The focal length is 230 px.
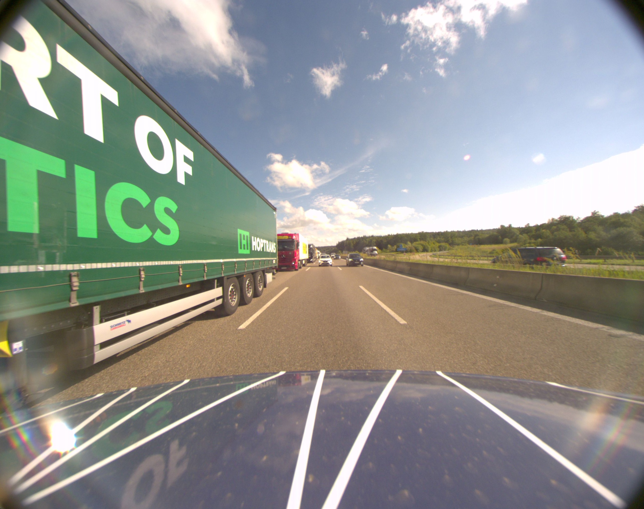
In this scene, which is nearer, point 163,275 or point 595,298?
point 163,275

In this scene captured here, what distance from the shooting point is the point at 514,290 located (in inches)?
311

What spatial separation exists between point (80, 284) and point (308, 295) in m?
7.41

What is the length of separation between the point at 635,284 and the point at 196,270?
9.64 m

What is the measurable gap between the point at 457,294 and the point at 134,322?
9819 millimetres

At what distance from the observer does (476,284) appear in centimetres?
974

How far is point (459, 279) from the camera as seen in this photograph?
11137mm

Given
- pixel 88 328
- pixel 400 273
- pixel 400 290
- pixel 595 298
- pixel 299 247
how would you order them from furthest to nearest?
1. pixel 299 247
2. pixel 400 273
3. pixel 400 290
4. pixel 595 298
5. pixel 88 328

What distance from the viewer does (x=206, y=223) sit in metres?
4.68

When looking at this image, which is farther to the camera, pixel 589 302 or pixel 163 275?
pixel 589 302

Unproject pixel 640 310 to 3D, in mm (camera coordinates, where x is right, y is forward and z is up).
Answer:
(6618, 4724, -1119)

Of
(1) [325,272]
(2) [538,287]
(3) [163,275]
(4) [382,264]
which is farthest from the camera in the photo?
(4) [382,264]

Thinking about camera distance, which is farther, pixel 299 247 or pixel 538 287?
pixel 299 247

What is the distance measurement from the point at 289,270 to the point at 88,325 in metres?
21.8

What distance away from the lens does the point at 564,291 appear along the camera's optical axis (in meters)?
6.24

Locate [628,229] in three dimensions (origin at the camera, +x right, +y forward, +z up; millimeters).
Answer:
(99993, 73973, 8928)

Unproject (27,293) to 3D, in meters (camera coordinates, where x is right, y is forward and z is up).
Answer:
(-2.41, 1.84, -0.30)

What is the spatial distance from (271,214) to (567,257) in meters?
10.3

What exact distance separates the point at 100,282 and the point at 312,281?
38.6ft

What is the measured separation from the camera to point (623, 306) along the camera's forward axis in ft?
16.4

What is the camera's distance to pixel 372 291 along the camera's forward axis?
32.4 feet

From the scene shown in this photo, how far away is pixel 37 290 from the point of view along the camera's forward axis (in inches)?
74.5

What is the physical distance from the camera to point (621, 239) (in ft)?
242
